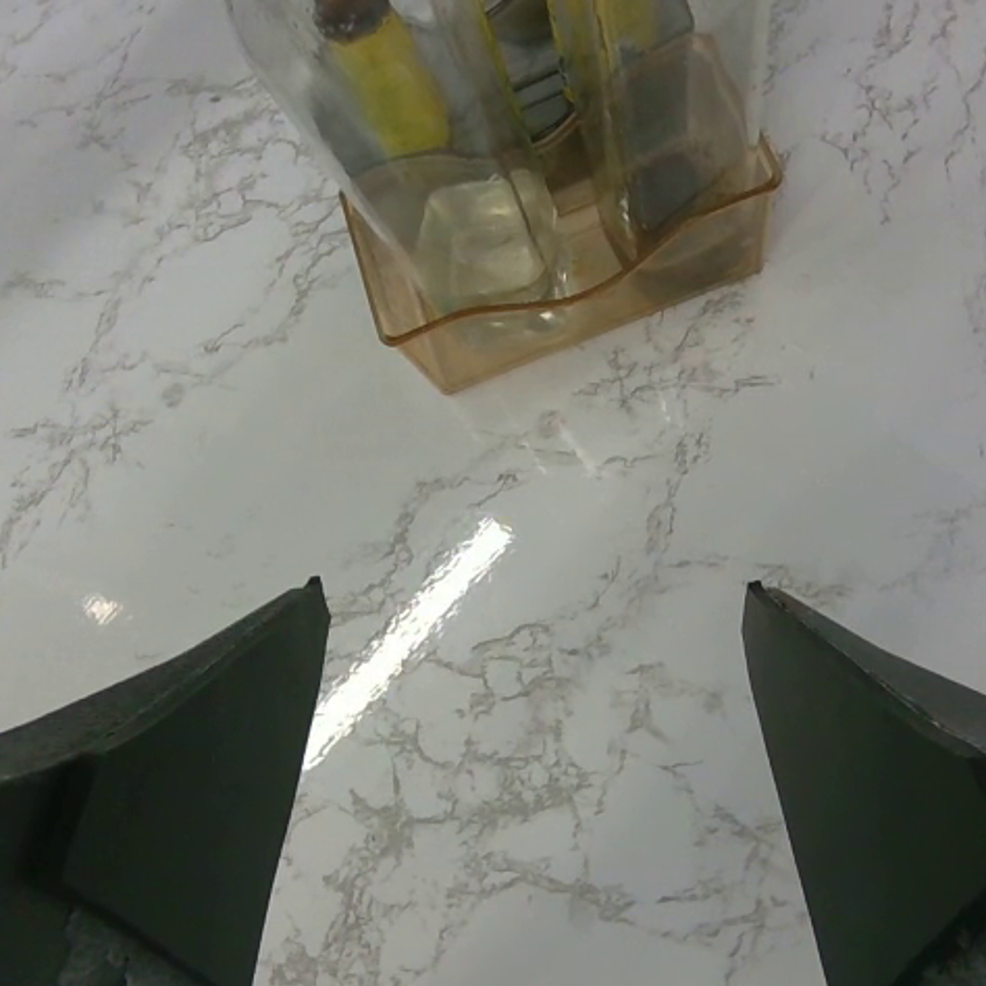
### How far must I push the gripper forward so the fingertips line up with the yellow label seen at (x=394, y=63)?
22.8 cm

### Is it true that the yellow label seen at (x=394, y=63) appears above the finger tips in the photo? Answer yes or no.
Yes

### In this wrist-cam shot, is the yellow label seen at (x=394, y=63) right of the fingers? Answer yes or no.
No

